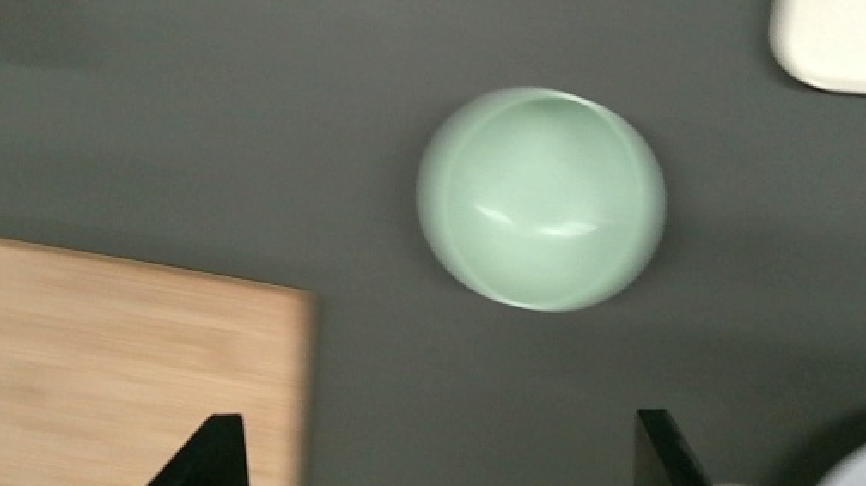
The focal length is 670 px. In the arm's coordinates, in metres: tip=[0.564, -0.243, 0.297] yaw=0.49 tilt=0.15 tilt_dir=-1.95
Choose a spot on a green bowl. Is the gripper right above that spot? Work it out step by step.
Green bowl: pixel (542, 196)
Spot straight below the gripper: (519, 217)
Error right in the image ≈ 0.015 m
Error up in the image ≈ 0.013 m
Image right, in the arm's axes = (cos(yaw), sin(yaw)) = (cos(0.49), sin(0.49)) = (0.882, 0.471)
Image up, in the arm's axes = (-sin(yaw), cos(yaw)) = (-0.471, 0.882)
Move = error right × image right + error up × image up = 0.015 × (0.882, 0.471) + 0.013 × (-0.471, 0.882) = (0.007, 0.019) m
Goal = tip + move = (0.564, -0.243) + (0.007, 0.019) = (0.571, -0.224) m
Length of the move = √(0.007² + 0.019²) = 0.02025 m
Lined up (within 0.02 m)? 0.02025 ≥ 0.02, so no
